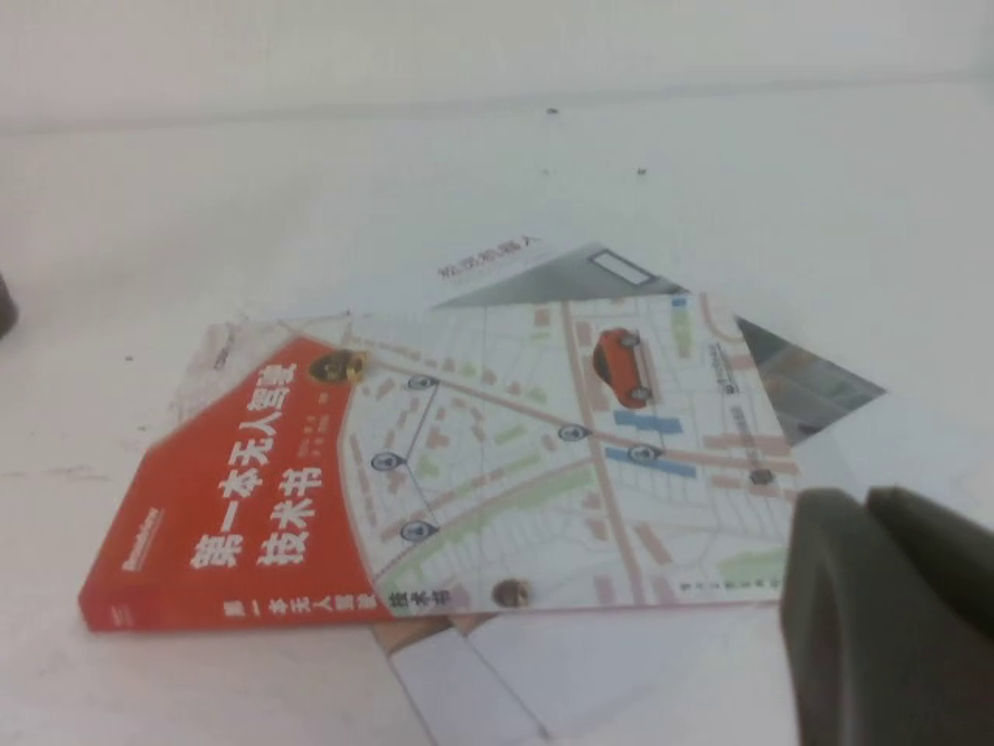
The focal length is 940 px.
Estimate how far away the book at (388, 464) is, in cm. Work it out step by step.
Real size ≈ 24.5 cm
Edge pixels: (135, 478), (788, 444)
Apparent size = sqrt((788 - 135)^2 + (478 - 444)^2) = 654 px
Distance = focal length * real size / apparent size = 940 * 24.5 / 654 = 35.2 cm
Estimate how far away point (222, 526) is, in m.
0.335
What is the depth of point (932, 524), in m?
0.102
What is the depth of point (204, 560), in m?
0.322
